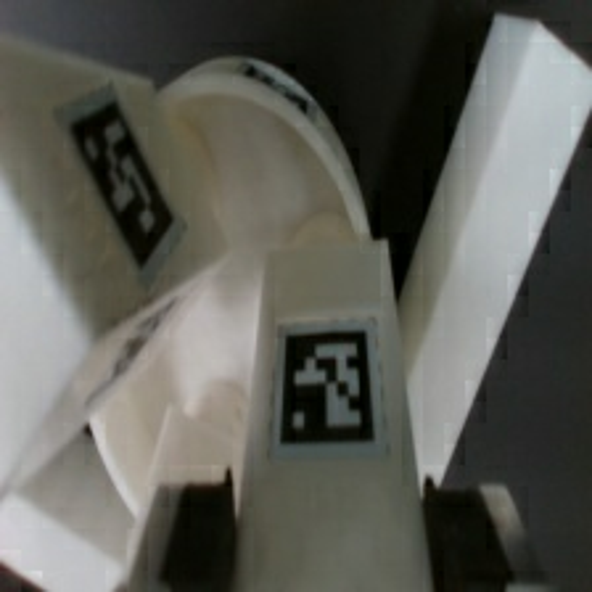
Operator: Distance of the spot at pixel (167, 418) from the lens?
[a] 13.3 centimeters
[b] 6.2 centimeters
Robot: [a]
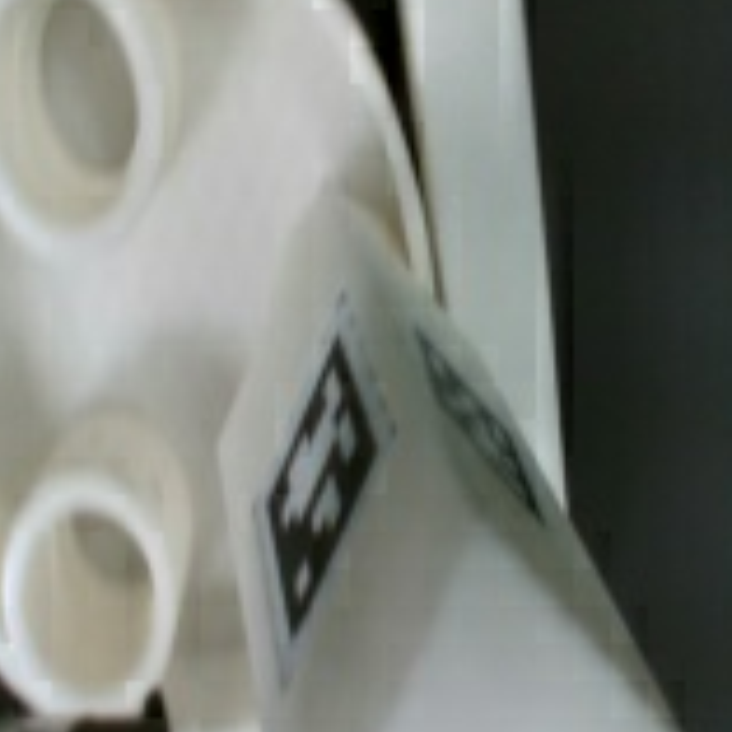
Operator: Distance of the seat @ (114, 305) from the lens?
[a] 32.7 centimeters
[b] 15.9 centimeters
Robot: [b]
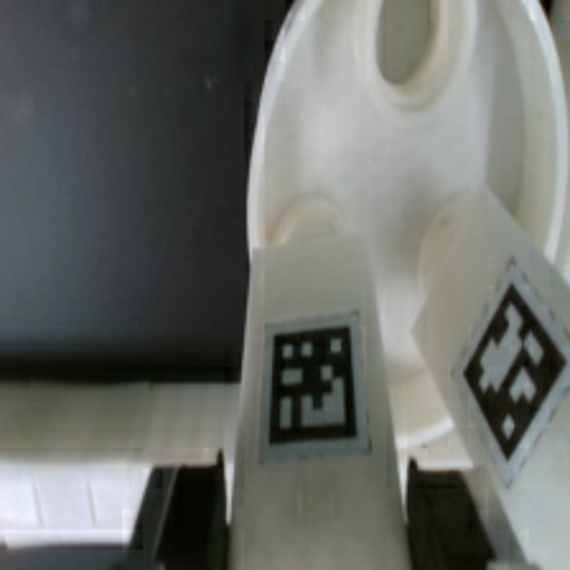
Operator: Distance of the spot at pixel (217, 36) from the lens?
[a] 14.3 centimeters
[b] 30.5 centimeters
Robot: [a]
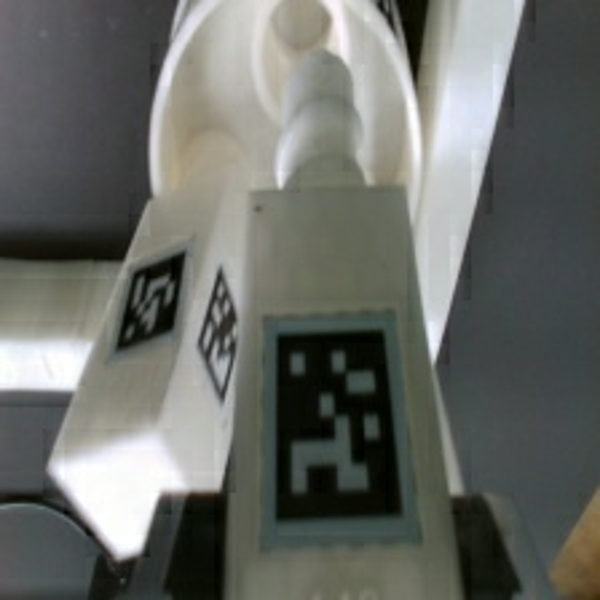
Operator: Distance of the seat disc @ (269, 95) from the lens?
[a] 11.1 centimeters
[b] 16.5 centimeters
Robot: [b]
